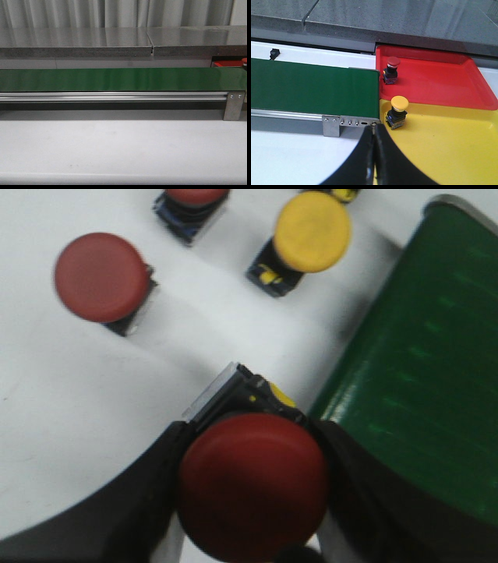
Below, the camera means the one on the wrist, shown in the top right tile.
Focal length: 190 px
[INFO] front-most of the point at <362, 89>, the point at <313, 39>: the point at <362, 89>
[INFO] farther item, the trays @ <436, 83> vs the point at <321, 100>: the trays @ <436, 83>
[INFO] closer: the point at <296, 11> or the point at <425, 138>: the point at <425, 138>
